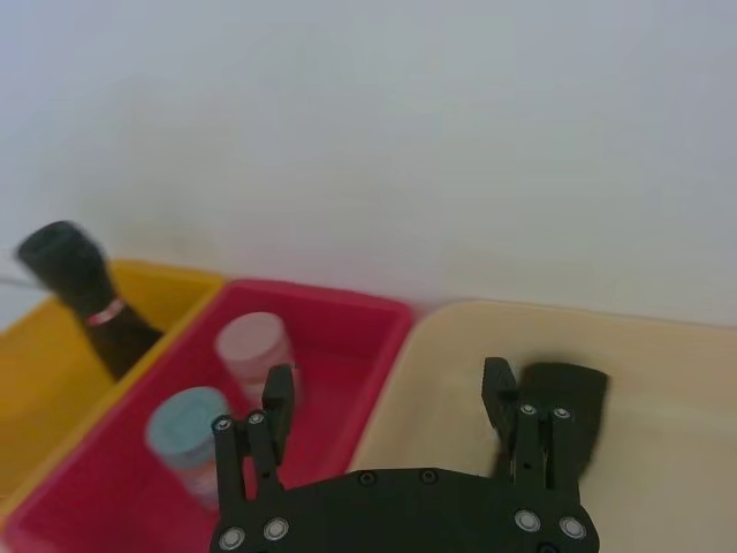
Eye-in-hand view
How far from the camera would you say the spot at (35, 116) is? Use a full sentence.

Measured from the camera, the spot at (35, 116) is 405 millimetres away.

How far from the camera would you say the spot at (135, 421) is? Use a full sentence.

Measured from the camera, the spot at (135, 421) is 326 millimetres away.

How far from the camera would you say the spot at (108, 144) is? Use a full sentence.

Measured from the camera, the spot at (108, 144) is 393 millimetres away.

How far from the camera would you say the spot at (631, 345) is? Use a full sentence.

Measured from the camera, the spot at (631, 345) is 303 millimetres away.

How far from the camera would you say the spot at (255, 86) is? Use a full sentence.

Measured from the camera, the spot at (255, 86) is 301 millimetres away.

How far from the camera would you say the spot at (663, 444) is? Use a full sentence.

Measured from the camera, the spot at (663, 444) is 306 millimetres away.

